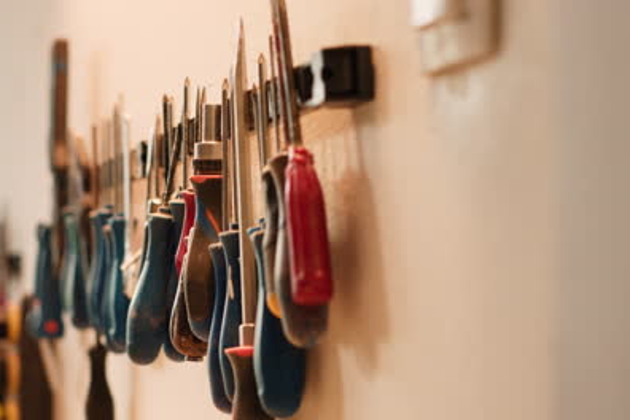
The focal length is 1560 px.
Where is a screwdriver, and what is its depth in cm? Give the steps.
Location: (220, 274)
Edge pixels: (217, 408), (226, 80)
Size in the image = √((226 - 217)² + (408 - 80)²) = 328 px
True size ≈ 20.6 cm
Depth = focal length × true size / size in the image = 1560 × 20.6 / 328 = 98.0 cm
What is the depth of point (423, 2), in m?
0.777
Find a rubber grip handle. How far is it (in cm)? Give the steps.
Location: (291, 312)
Edge pixels: (271, 161), (304, 347)
Size in the image = √((304 - 271)² + (347 - 161)²) = 189 px
True size ≈ 10.2 cm
Depth = focal length × true size / size in the image = 1560 × 10.2 / 189 = 84.2 cm
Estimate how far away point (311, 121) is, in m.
0.939
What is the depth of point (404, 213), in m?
0.814
